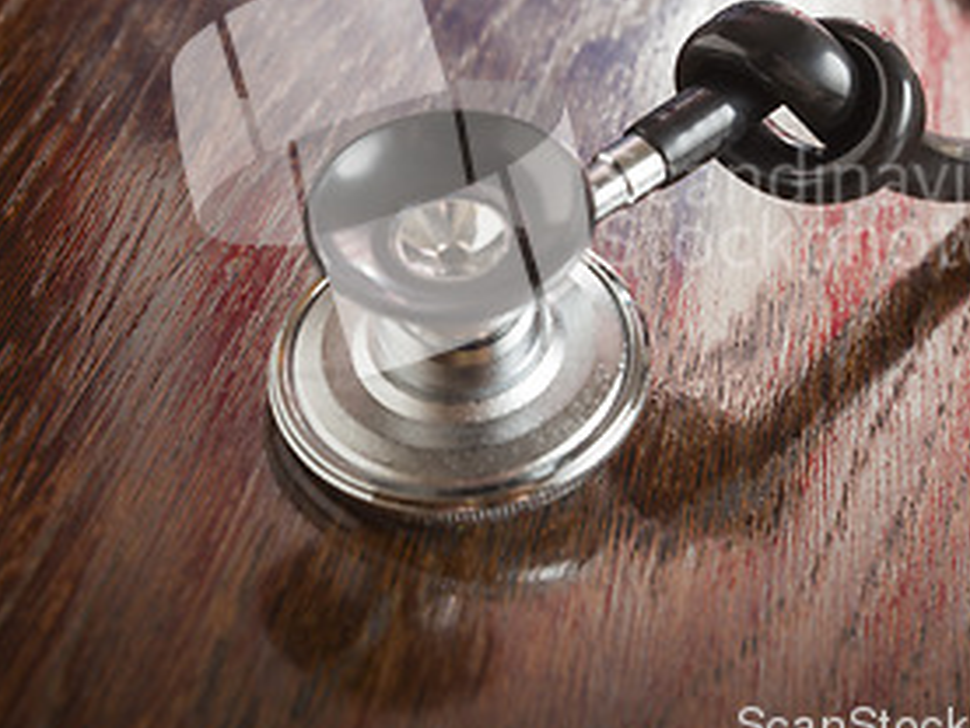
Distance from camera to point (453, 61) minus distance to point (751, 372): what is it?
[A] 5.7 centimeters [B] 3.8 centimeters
[A]
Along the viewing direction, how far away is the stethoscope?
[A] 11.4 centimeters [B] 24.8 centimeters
[B]
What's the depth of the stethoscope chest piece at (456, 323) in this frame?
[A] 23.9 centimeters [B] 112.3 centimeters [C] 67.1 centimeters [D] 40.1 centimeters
[A]
